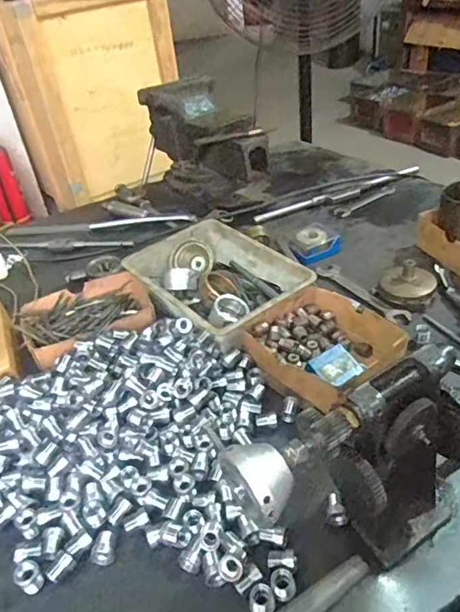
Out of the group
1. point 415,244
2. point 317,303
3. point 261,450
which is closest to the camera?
point 261,450

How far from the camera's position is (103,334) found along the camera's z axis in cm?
64.7

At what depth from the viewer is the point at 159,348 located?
626 mm

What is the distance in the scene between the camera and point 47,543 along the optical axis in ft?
1.505

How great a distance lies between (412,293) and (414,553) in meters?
0.359

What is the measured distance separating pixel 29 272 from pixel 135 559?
0.587 meters

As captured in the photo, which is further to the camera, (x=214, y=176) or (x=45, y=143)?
(x=45, y=143)

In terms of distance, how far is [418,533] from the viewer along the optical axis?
44.3cm

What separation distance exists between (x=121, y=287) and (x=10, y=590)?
43.0 centimetres

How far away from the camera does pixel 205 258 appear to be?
0.795 meters

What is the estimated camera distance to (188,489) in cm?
49.0

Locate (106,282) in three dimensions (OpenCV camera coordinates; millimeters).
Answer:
(-188, -36, 765)

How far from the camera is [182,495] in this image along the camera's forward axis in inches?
19.13

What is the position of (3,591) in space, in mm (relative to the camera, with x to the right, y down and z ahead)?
(-201, 254, 444)

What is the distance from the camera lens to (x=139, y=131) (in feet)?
7.418

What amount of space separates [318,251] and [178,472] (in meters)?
0.447

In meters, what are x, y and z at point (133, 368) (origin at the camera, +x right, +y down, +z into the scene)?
(-0.112, 0.072, 0.582)

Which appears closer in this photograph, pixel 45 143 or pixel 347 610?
pixel 347 610

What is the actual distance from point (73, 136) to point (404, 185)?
5.161ft

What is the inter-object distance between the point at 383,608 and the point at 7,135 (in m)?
2.385

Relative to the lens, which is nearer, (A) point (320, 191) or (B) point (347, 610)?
(B) point (347, 610)

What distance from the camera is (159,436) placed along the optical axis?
1.783ft

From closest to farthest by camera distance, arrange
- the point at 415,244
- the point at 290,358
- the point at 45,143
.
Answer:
the point at 290,358 → the point at 415,244 → the point at 45,143
